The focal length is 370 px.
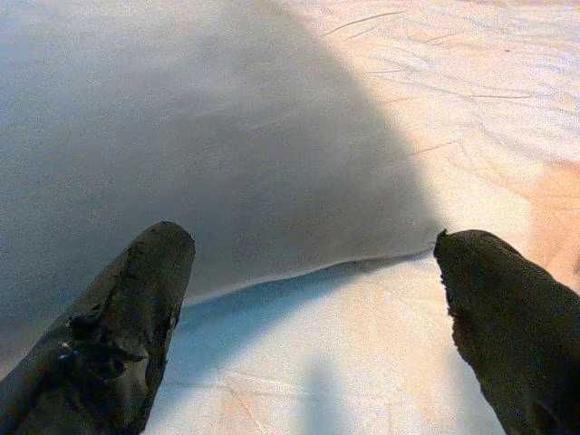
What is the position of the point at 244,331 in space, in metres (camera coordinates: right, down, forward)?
(-0.029, 0.075, 0.237)

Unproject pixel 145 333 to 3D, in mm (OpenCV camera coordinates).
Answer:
(-27, 22, 69)

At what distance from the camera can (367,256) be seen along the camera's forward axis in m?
0.24

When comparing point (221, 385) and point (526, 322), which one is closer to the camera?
point (526, 322)

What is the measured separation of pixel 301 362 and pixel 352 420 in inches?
1.63

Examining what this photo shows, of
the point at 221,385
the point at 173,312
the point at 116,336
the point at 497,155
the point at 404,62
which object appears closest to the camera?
the point at 116,336

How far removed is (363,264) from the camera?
241 mm

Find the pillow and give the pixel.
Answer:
[198, 154]

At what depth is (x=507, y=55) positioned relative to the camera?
0.35 metres

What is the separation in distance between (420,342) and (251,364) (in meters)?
0.10

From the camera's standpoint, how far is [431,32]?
1.367ft

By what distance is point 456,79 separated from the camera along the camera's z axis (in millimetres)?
349

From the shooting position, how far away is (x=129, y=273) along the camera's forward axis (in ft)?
0.24

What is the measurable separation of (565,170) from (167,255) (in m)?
0.28

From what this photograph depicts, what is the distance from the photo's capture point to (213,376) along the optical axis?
22.6 cm

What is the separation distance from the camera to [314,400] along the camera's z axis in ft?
0.67

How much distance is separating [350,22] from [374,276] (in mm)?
389

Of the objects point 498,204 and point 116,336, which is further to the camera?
point 498,204
